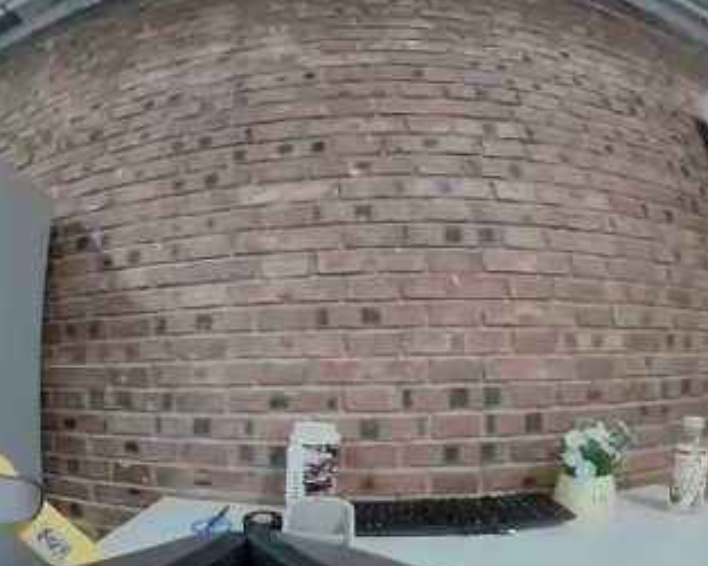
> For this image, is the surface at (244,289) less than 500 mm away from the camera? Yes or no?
no
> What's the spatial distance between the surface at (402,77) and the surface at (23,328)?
Around 1120 mm.
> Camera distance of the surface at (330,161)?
818 mm from the camera.
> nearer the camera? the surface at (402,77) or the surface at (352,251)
The surface at (352,251).
